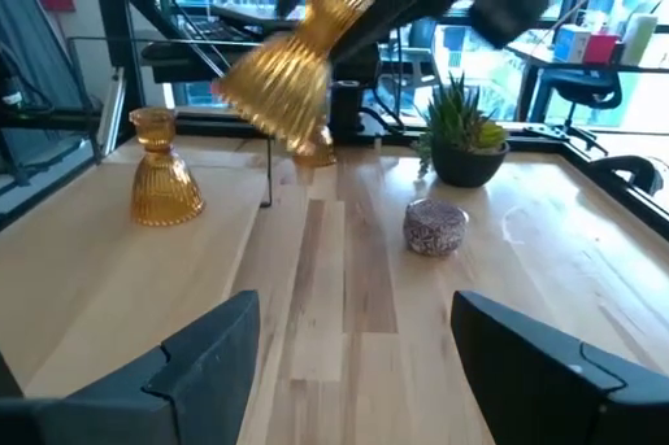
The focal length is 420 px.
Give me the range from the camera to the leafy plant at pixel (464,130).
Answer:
54.0 centimeters
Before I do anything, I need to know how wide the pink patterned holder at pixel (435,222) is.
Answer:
5.8 centimeters
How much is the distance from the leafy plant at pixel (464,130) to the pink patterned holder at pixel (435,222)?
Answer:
19.3 centimeters
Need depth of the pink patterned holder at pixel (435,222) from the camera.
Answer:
41.0 centimeters
